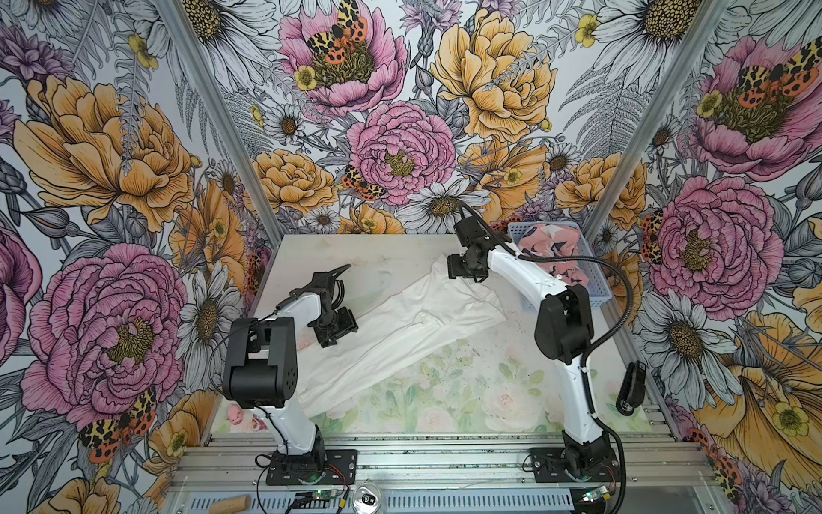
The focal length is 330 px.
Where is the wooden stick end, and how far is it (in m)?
(242, 501), 0.692 m
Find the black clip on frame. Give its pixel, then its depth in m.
(630, 396), 0.815 m
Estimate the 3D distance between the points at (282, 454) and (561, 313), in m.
0.59
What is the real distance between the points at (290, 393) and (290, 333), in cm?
9.8
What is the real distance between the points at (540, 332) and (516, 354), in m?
0.35
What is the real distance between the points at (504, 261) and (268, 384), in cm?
48.8
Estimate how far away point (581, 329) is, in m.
0.60
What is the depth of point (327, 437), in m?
0.82
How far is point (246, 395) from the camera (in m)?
0.49
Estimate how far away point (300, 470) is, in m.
0.69
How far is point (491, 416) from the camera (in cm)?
83.0
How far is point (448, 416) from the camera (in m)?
0.83
